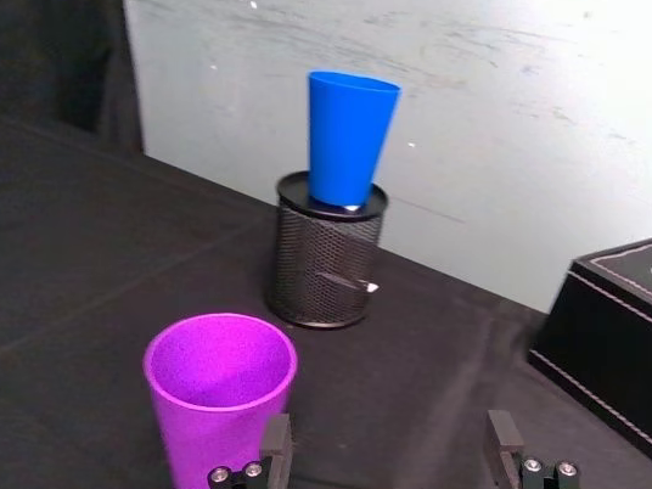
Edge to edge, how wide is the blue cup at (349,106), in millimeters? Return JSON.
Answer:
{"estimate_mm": 51}
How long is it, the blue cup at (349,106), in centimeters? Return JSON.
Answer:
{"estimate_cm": 9.2}
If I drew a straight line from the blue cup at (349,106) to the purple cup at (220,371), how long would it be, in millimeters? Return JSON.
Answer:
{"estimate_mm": 176}
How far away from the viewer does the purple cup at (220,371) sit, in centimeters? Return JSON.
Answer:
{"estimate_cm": 24.3}
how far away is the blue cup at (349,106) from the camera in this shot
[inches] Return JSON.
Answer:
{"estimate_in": 11.7}
